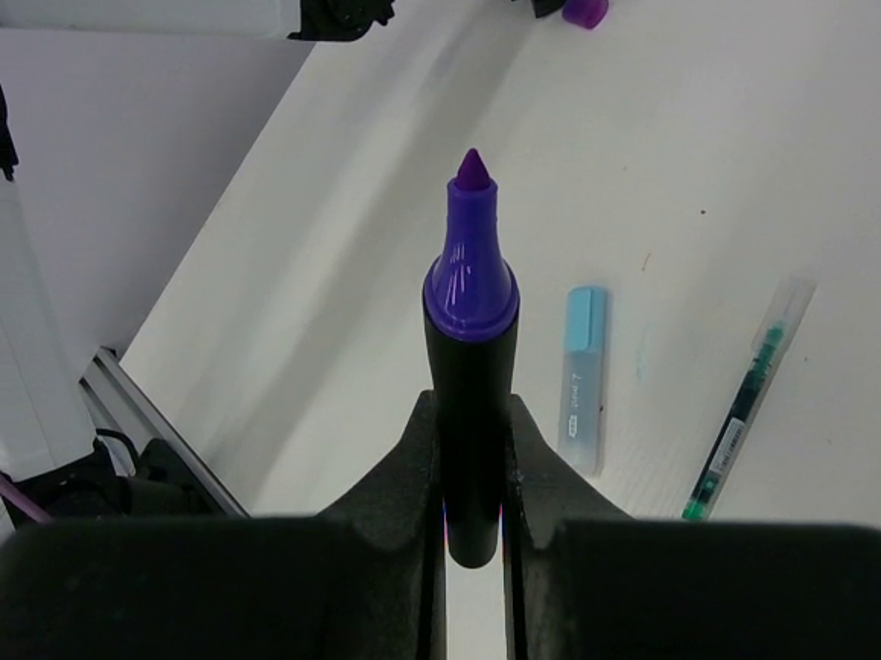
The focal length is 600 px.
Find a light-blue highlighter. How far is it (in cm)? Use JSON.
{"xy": [582, 377], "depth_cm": 35.7}
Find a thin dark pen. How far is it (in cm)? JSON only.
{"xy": [746, 400], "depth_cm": 31.0}
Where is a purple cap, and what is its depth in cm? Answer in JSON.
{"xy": [585, 9], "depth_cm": 47.6}
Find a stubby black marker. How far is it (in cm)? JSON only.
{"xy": [469, 355], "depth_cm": 10.1}
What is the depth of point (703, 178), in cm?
37.6
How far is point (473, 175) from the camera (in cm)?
9.2
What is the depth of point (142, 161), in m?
0.671
